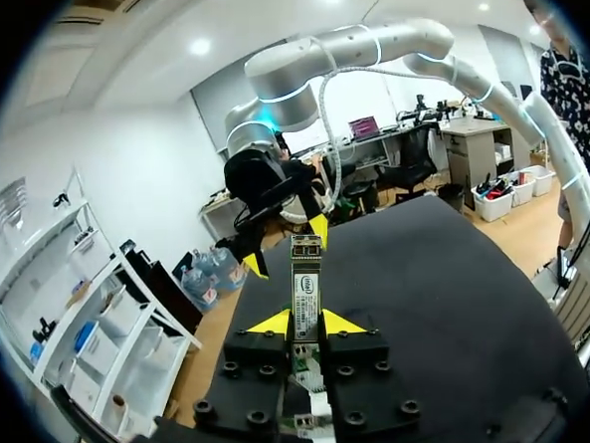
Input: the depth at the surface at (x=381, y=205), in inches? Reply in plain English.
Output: Measured from the camera, the surface at (x=381, y=205) is 90.1 in away.
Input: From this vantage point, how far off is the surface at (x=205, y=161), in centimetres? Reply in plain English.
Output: The surface at (x=205, y=161) has a depth from the camera of 310.0 cm.
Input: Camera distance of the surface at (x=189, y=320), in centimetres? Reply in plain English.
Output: The surface at (x=189, y=320) sits 162.4 cm from the camera.
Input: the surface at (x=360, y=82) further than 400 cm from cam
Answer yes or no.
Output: no
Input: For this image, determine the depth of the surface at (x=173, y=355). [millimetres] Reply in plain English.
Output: The surface at (x=173, y=355) sits 1134 mm from the camera.
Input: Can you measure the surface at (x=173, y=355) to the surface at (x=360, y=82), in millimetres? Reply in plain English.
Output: In the real scene, the surface at (x=173, y=355) and the surface at (x=360, y=82) are separated by 3642 mm, point to point.
